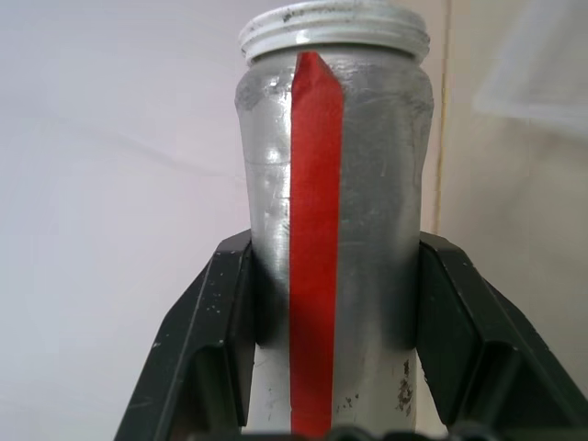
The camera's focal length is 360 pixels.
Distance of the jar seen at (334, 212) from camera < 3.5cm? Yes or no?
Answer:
No
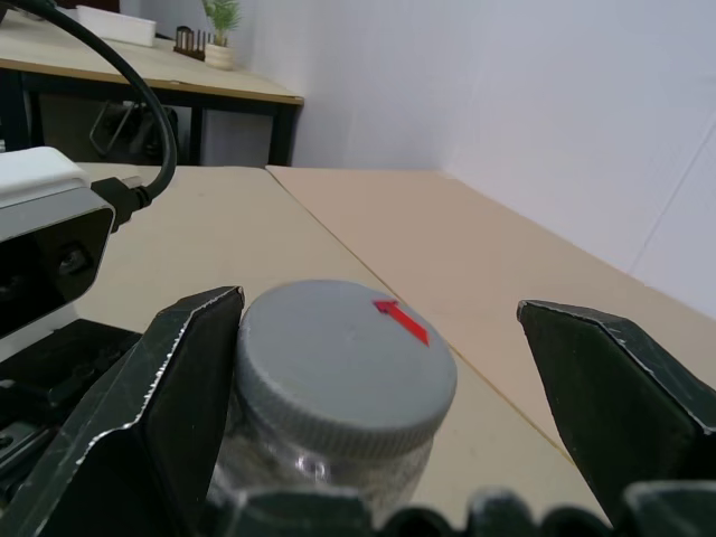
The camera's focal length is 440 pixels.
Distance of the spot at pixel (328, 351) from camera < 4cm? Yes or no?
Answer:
No
